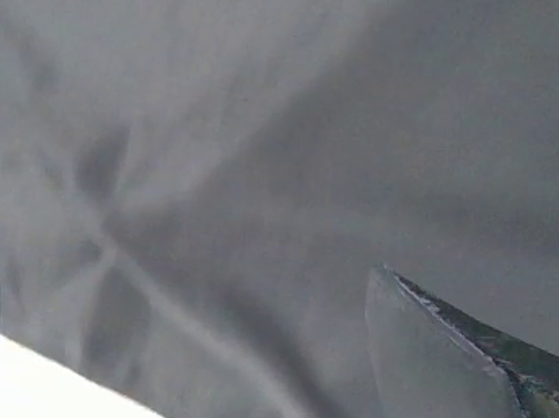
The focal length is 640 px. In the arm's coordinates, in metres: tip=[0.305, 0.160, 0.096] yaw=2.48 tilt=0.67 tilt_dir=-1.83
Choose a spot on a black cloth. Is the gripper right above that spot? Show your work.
Black cloth: at (176, 69)
Where the gripper would land: (262, 195)
Error right in the image ≈ -0.031 m
Error up in the image ≈ 0.044 m
Image right, in the arm's axes = (cos(yaw), sin(yaw)) = (cos(2.48), sin(2.48)) = (-0.789, 0.614)
Image up, in the arm's axes = (-sin(yaw), cos(yaw)) = (-0.614, -0.789)
Move = error right × image right + error up × image up = -0.031 × (-0.789, 0.614) + 0.044 × (-0.614, -0.789) = (-0.003, -0.054) m
Goal = tip + move = (0.305, 0.160) + (-0.003, -0.054) = (0.302, 0.106) m
Length of the move = √((-0.003)² + (-0.054)²) = 0.054 m
Lined up (within 0.02 m)? 0.054 ≥ 0.02, so no
